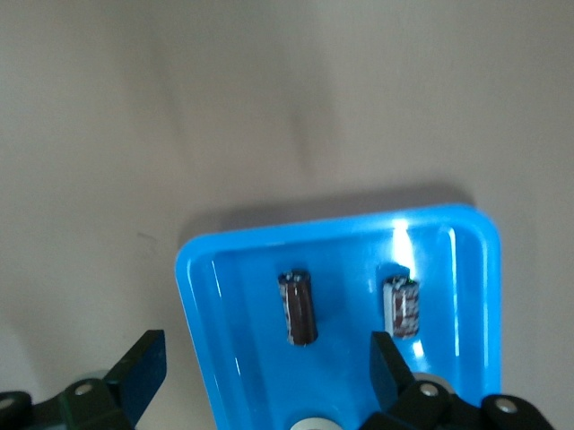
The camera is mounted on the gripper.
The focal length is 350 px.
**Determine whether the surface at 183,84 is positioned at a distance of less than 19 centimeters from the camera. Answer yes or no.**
no

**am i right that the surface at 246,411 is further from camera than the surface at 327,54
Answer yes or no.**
yes

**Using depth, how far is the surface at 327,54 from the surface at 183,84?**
about 11.9 centimeters

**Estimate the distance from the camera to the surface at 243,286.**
about 32.6 centimeters

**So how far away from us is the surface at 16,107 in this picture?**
about 30.6 centimeters

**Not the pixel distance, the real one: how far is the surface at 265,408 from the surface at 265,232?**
about 20.6 centimeters

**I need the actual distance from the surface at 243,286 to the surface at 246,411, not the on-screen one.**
about 14.1 centimeters

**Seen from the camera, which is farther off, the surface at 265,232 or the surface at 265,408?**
the surface at 265,408

